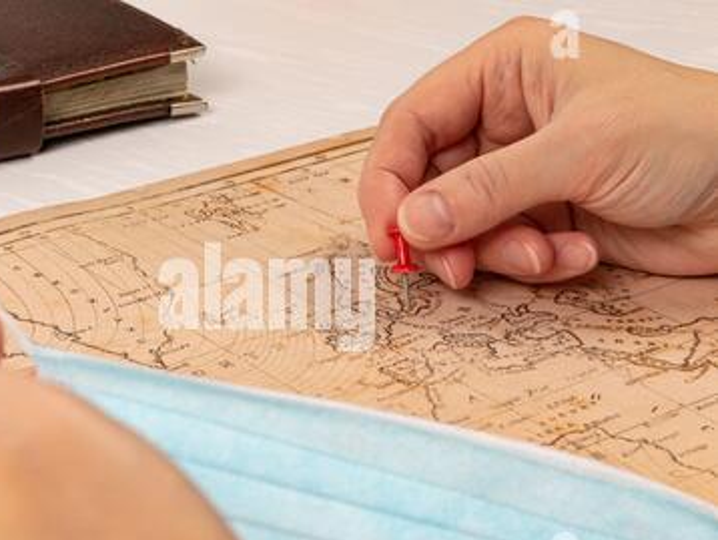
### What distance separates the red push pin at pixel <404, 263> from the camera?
Around 0.656 m.

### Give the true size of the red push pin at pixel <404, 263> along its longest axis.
close to 0.021 m

